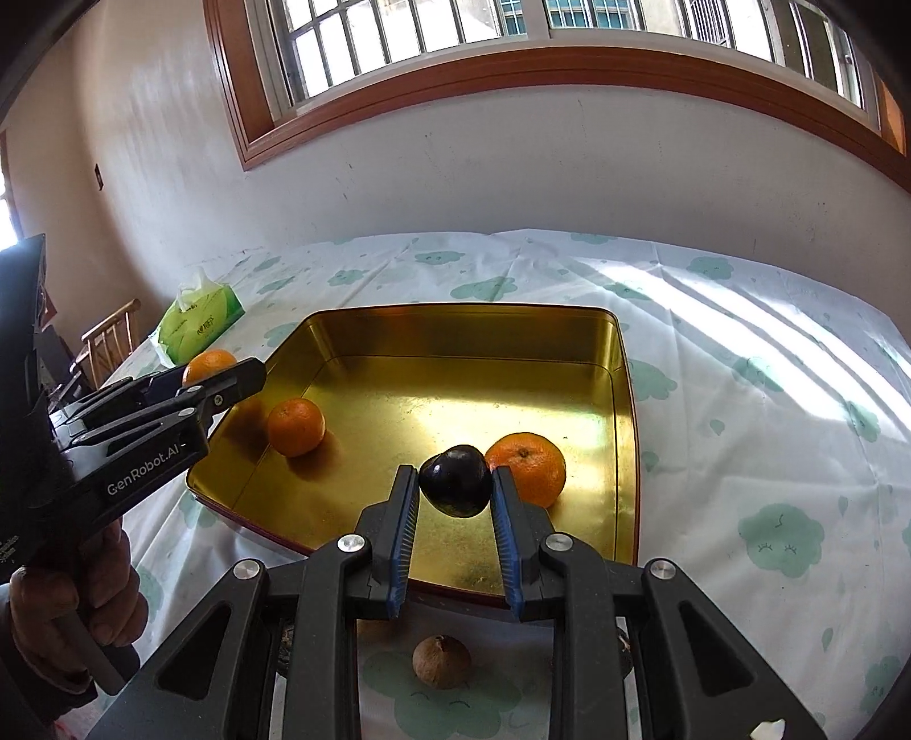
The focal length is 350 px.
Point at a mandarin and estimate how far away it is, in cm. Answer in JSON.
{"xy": [530, 467], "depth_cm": 15.5}
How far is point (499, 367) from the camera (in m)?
0.253
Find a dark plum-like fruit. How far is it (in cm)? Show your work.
Location: (456, 481)
Edge pixels: (427, 499), (489, 468)
Apparent size = √((489 - 427)² + (499 - 468)²) = 69 px
True size ≈ 2.3 cm
Distance = focal length · true size / apparent size = 350 · 2.3 / 69 = 11.7 cm
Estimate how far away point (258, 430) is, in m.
0.223
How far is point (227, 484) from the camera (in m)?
0.195
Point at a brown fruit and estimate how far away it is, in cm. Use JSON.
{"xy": [442, 661], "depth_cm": 10.6}
